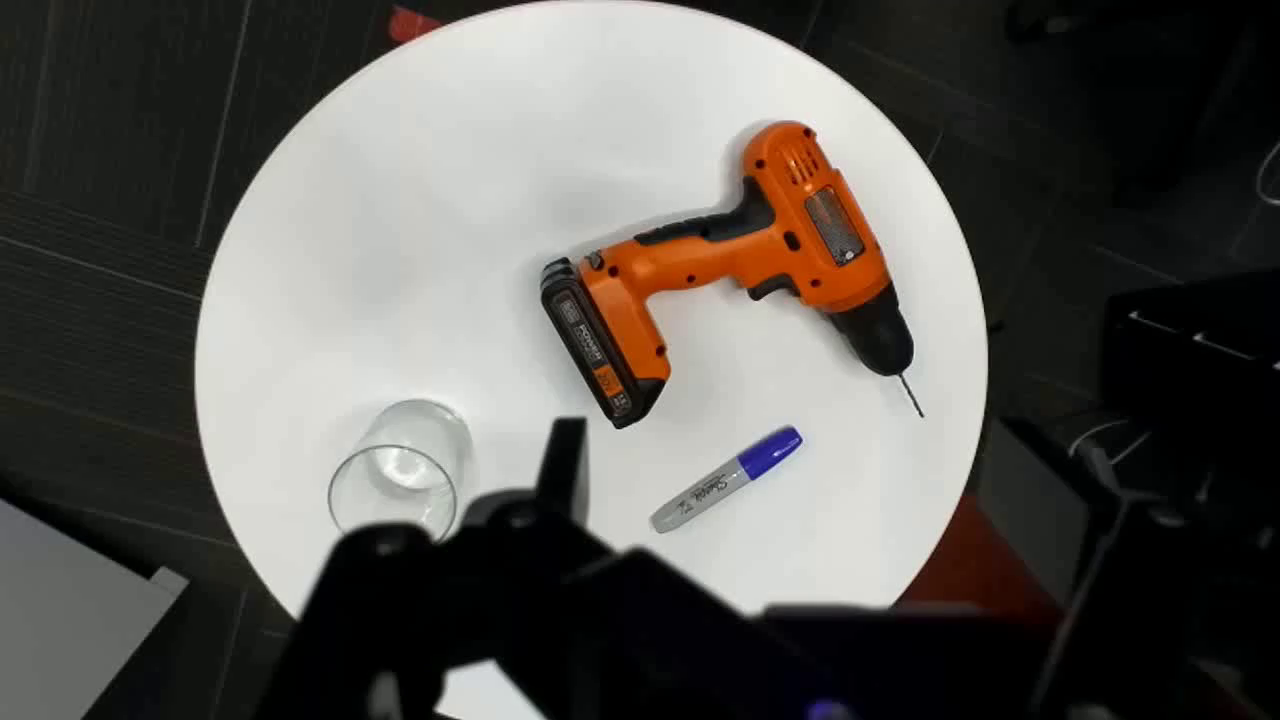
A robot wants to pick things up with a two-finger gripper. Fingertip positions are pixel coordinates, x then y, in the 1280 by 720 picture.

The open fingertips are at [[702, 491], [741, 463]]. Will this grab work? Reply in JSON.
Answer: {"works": false, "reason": "too_narrow"}

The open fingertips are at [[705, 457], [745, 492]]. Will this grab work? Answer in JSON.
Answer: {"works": true}

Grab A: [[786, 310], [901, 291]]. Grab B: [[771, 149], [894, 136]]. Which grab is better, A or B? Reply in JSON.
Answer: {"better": "A", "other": "finger_hits_object"}

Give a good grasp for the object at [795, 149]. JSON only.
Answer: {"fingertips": [[706, 198], [744, 309]]}

